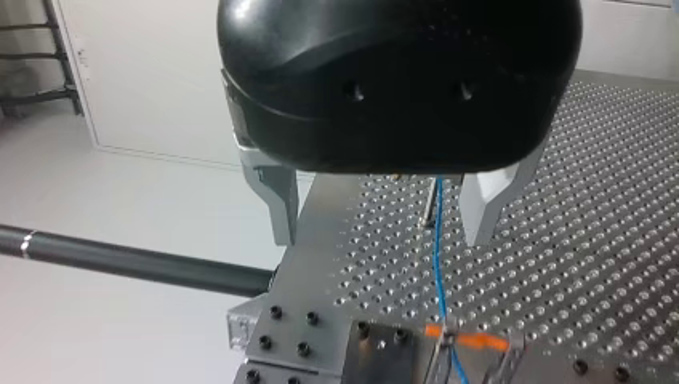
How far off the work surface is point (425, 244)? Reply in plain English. It's 0.0 centimeters up.
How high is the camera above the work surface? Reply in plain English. It's 32.0 centimeters up.
